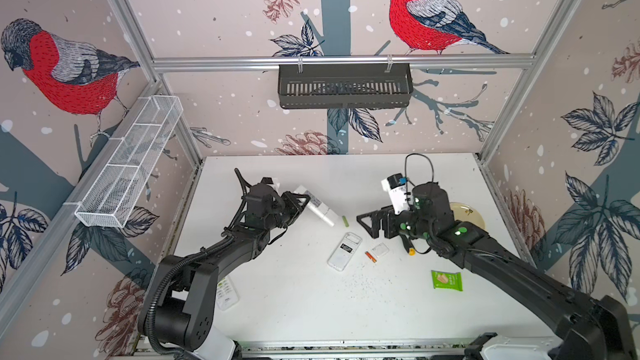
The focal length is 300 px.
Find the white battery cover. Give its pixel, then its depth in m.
(380, 249), 0.981 m
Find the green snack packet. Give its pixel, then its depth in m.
(440, 280), 0.889 m
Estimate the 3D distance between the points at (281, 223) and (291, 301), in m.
0.245
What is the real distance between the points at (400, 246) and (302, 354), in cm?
43.2
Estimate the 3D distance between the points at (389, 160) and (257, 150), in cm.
54.6
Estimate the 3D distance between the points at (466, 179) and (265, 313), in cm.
86.9
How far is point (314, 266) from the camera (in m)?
0.930
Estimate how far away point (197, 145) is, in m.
1.221
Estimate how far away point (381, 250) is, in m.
0.980
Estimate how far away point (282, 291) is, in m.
0.881
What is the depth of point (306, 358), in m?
0.777
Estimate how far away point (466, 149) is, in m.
1.239
